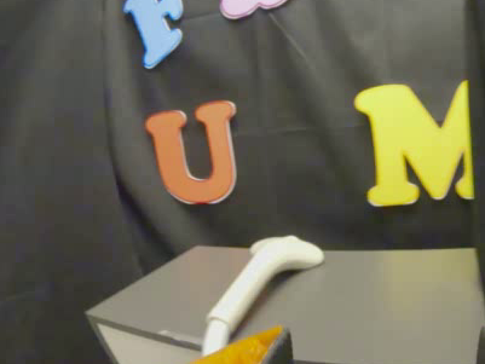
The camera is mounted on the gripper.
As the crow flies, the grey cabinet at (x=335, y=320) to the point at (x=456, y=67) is 64.2 centimetres.
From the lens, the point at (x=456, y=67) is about 69.3 centimetres away.
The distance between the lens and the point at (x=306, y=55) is 83.6 centimetres.
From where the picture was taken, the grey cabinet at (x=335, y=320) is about 40.0 centimetres away.
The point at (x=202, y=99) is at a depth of 98.3 centimetres.
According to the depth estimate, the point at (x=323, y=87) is 82.8 centimetres from the camera.
